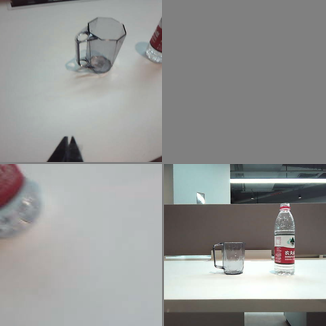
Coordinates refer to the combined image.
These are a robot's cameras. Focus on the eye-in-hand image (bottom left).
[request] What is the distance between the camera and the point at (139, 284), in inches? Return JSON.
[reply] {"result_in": 10.1}
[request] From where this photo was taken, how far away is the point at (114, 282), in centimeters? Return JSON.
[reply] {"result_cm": 26.6}
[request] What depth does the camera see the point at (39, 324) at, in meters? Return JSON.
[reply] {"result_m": 0.269}
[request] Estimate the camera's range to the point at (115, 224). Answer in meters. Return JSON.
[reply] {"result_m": 0.304}
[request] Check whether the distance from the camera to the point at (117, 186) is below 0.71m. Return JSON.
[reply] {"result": true}
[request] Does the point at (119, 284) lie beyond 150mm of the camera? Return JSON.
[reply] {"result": true}
